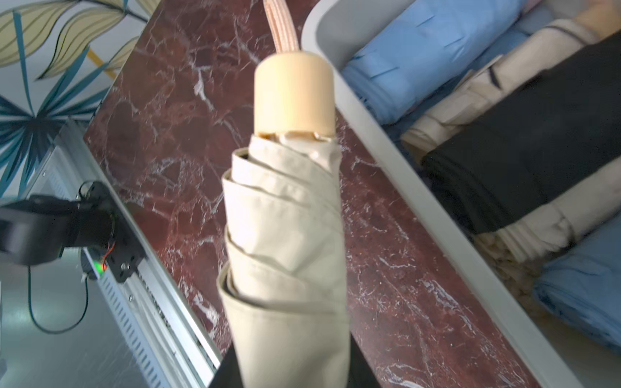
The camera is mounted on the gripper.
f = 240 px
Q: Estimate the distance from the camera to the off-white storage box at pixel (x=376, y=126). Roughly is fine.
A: Estimated at 0.16 m.
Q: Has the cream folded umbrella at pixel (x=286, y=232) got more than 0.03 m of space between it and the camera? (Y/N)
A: Y
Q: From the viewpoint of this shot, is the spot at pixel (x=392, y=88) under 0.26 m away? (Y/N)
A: Y
